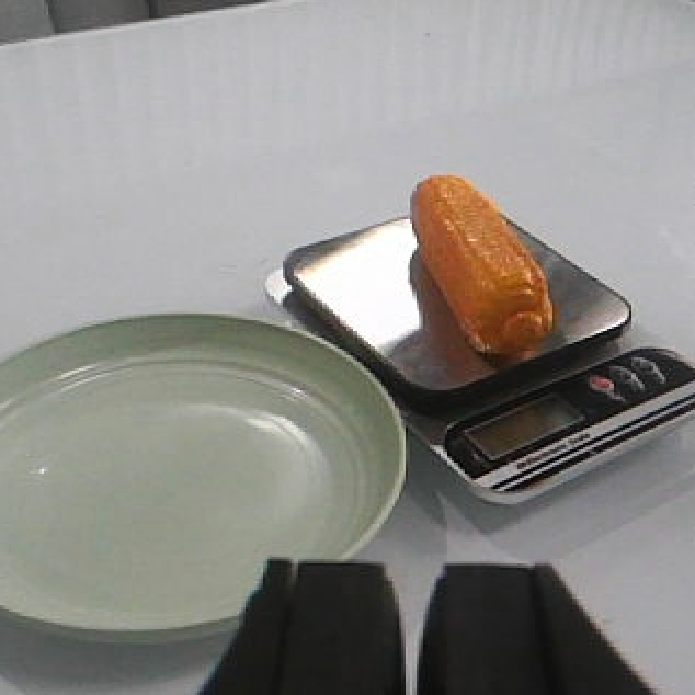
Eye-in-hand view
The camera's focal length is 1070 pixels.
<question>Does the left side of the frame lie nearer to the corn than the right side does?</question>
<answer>No.</answer>
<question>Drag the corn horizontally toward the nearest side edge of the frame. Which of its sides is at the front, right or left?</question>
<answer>Right.</answer>
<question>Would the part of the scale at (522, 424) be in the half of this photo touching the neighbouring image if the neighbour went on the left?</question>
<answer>No.</answer>
